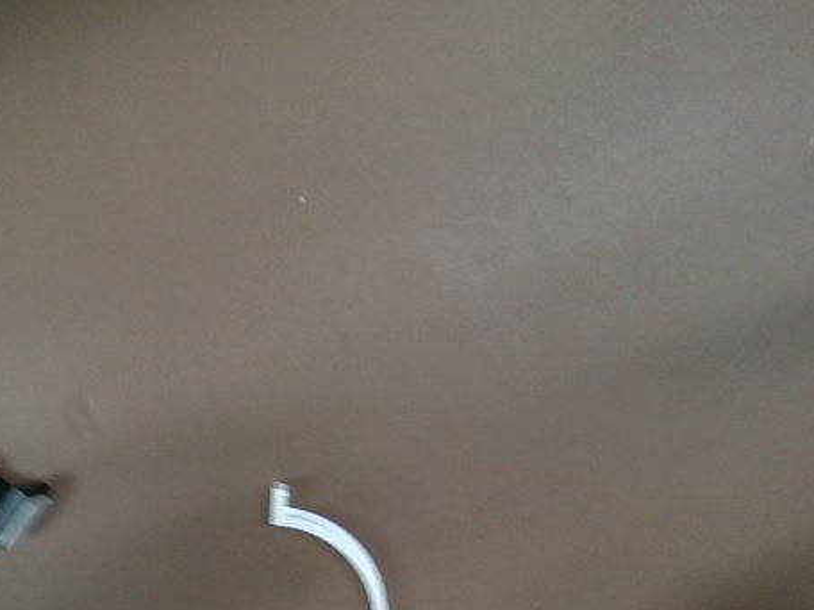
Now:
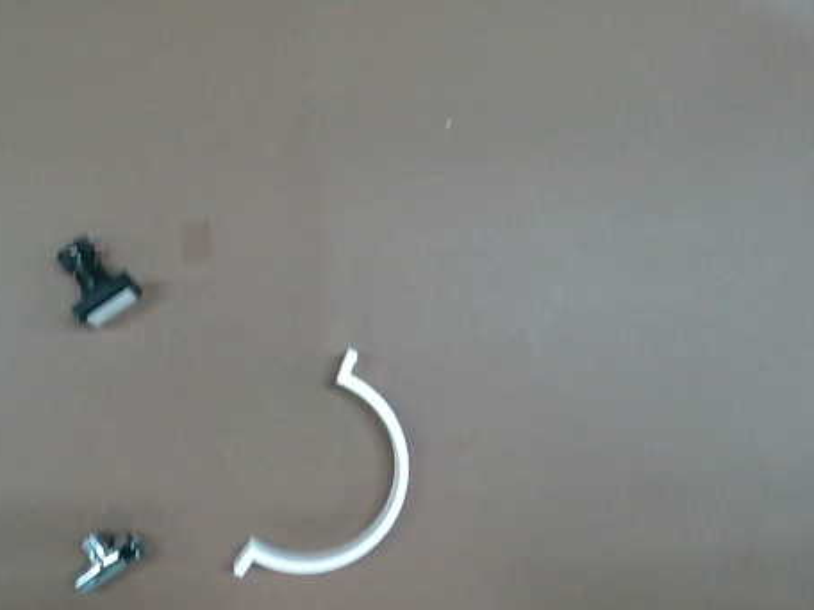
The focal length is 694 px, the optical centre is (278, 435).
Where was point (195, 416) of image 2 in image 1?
[148, 593]
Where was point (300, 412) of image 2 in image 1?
[252, 558]
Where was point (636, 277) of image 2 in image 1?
[573, 292]
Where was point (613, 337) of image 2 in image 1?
[568, 369]
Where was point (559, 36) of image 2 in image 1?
[393, 53]
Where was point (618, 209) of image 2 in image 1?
[527, 224]
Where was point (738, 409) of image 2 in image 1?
[744, 399]
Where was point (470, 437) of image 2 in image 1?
[441, 527]
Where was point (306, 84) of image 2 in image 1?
[134, 217]
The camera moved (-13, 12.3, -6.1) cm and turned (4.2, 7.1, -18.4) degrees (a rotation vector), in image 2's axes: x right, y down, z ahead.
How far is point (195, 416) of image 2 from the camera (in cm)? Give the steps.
Match in image 1: (148, 593)
Lens distortion: small
Without the rotation = (148, 593) rotated by (-4.2, -7.1, 18.4) degrees = (0, 587)
Disparity in x = 0 - 195 = -195 px
Pixels from centre = 0 - 278 = -278 px
Depth = (focal length × move right - pixels from centre × move ahead) / disparity = (694 × (-13) - (-278) × (-6.1)) / (-195) = (-9022 - 1695.8) / (-195) = -10717.8 / (-195) = 55.0 cm
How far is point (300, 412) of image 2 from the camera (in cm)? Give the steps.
Match in image 1: (252, 558)
Lens distortion: small
Without the rotation = (252, 558) rotated by (-4.2, -7.1, 18.4) degrees = (118, 584)
Disparity in x = 118 - 300 = -182 px
Pixels from centre = 118 - 278 = -160 px
Depth = (focal length × move right - pixels from centre × move ahead) / disparity = (694 × (-13) - (-160) × (-6.1)) / (-182) = (-9022 - 976) / (-182) = -9998 / (-182) = 54.9 cm
